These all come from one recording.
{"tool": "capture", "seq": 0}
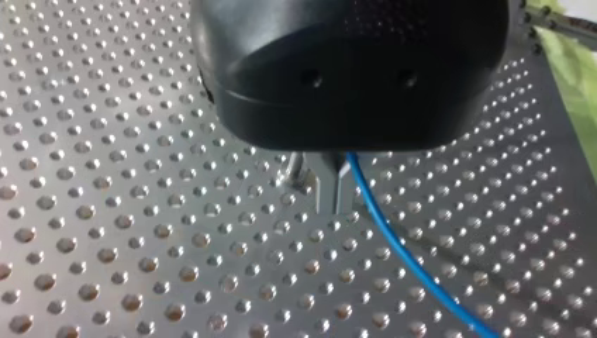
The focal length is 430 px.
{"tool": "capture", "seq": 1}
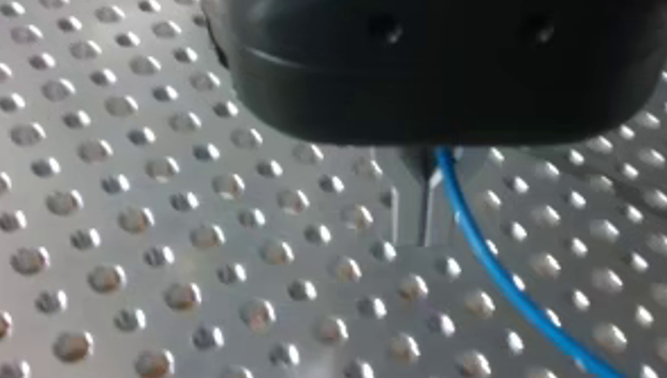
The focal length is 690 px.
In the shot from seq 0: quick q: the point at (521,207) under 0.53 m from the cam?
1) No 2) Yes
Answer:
2) Yes
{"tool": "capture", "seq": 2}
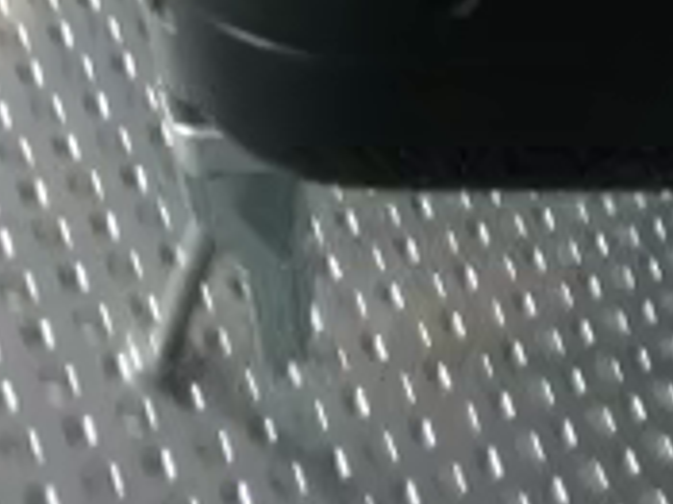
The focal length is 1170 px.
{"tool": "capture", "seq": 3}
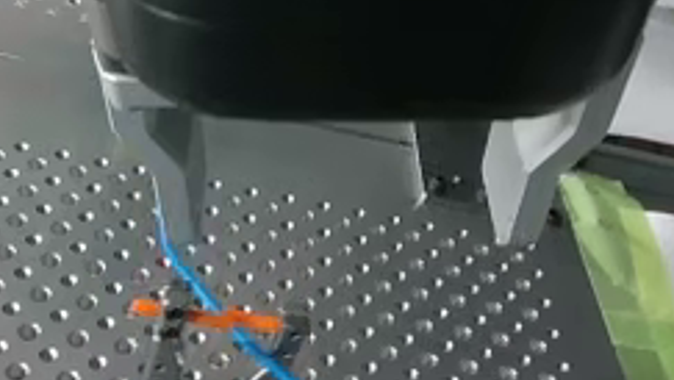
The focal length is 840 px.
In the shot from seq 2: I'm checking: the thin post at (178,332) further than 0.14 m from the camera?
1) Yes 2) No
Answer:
1) Yes
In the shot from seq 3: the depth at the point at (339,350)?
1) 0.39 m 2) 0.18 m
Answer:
1) 0.39 m
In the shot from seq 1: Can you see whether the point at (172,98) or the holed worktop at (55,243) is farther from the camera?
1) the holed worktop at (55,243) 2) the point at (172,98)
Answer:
2) the point at (172,98)
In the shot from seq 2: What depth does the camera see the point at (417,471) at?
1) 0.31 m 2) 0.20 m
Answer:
1) 0.31 m
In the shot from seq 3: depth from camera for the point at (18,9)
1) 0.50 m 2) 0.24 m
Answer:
1) 0.50 m
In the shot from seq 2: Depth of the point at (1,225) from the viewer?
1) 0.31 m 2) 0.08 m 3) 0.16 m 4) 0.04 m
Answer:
1) 0.31 m
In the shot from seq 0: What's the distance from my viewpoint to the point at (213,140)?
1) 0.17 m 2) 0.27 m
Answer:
2) 0.27 m
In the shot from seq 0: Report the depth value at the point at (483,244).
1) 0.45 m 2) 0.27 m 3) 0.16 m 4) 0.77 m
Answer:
2) 0.27 m
